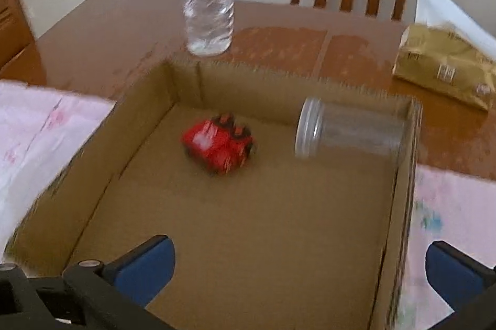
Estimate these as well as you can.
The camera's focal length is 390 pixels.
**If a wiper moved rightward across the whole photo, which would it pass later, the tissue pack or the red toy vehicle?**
the tissue pack

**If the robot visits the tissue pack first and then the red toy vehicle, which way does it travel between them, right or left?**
left

